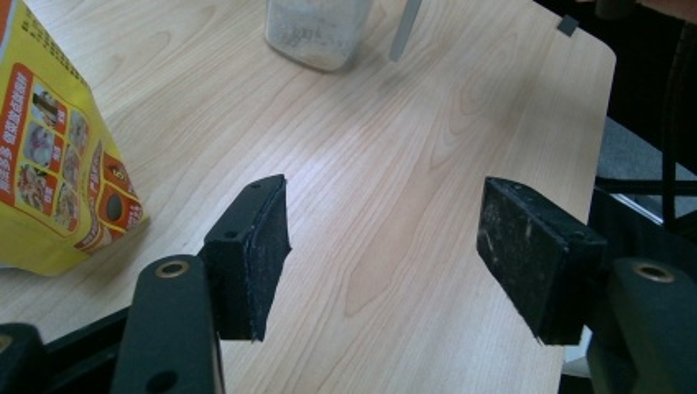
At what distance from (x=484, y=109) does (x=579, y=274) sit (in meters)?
0.276

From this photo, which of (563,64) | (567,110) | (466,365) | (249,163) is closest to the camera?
(466,365)

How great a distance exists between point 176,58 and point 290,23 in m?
0.086

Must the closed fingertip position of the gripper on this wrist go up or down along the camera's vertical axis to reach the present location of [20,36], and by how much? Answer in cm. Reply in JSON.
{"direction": "up", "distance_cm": 5.7}

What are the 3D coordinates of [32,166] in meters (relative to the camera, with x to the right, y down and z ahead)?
(-0.102, -0.010, 0.114)

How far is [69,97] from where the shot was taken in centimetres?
14.0

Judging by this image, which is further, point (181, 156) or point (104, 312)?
point (181, 156)

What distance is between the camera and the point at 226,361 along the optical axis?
17.0 cm

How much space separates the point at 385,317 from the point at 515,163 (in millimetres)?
177

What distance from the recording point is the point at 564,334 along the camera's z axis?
7.5 centimetres

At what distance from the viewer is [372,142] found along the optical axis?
26.5cm

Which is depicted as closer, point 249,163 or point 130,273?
point 130,273

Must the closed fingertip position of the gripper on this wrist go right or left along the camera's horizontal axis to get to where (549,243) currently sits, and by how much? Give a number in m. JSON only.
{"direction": "right", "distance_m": 0.032}

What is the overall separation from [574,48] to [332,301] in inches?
16.73

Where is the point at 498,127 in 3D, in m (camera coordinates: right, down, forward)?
(0.131, -0.061, 0.311)

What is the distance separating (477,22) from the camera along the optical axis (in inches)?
15.45

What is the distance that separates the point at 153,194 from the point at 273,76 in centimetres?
12.7

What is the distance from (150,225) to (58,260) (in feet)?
0.181

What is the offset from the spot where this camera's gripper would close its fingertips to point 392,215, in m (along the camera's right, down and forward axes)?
(0.019, 0.010, 0.125)

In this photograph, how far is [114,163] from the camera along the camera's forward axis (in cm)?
17.2

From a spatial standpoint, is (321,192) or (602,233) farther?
(602,233)

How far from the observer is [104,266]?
177mm

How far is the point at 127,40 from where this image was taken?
0.253 m

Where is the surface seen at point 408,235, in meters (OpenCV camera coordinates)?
(0.039, 0.025, 0.232)

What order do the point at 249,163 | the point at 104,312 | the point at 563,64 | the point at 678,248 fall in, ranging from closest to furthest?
1. the point at 104,312
2. the point at 249,163
3. the point at 678,248
4. the point at 563,64

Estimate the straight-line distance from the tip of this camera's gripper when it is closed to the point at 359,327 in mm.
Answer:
109

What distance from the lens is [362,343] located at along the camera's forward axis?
19.1 centimetres
